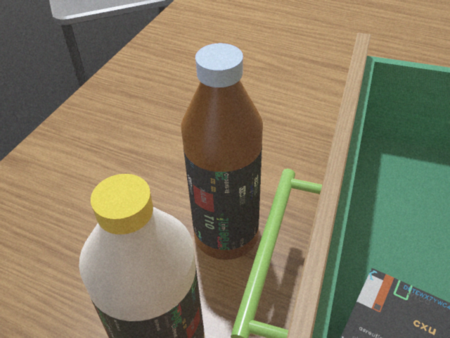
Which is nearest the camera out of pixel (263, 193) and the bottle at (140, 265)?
bottle at (140, 265)
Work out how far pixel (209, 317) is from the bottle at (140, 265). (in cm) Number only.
14.9
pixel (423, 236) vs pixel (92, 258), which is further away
pixel (423, 236)
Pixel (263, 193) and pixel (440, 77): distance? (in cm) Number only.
19.2
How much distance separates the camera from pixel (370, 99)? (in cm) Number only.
47.1
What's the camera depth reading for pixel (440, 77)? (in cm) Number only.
43.2
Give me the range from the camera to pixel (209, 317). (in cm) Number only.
38.4
